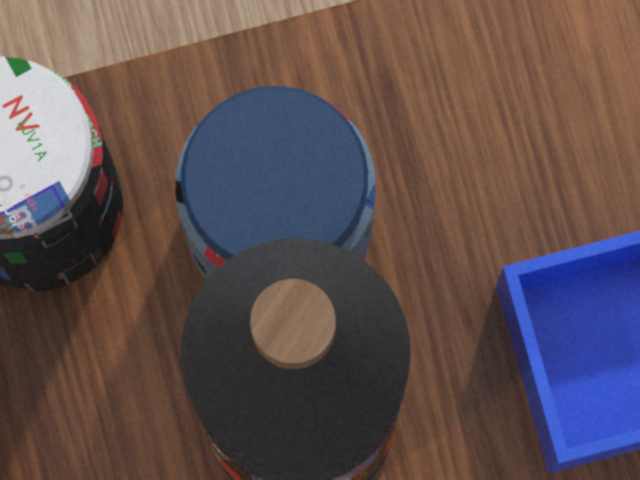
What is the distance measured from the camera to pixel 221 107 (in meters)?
1.11

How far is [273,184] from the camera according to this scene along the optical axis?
110.5 centimetres

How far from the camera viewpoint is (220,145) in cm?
110.8

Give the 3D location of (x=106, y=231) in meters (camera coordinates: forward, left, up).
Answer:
(1.178, 0.099, 0.004)

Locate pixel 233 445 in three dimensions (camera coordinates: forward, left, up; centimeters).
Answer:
(96.6, 3.3, -7.8)

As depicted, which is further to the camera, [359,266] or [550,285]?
[550,285]

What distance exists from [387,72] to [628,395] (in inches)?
7.62

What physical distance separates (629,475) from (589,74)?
194mm

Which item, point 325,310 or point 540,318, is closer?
point 325,310

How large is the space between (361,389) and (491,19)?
0.34m

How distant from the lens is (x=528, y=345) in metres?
1.16

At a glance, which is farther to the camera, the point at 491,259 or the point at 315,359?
the point at 491,259

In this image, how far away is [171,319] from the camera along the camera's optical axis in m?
1.21

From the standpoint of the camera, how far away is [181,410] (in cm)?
120.3

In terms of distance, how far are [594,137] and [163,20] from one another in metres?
1.02

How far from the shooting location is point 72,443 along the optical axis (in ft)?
3.94

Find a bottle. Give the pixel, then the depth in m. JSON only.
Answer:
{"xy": [297, 363], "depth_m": 0.895}

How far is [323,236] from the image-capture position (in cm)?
110.1
